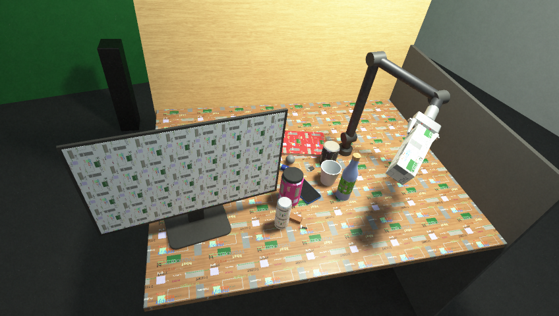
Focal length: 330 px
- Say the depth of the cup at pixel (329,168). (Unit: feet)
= 4.7
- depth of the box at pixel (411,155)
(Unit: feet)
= 3.4
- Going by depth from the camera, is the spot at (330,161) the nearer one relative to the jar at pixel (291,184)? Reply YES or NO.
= NO.
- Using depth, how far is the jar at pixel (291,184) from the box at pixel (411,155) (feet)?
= 1.4
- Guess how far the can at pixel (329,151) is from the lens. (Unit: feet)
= 4.6
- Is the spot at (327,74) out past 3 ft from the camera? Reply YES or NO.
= YES.
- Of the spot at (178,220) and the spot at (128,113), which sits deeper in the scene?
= spot at (128,113)
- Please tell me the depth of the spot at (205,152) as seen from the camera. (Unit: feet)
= 3.2
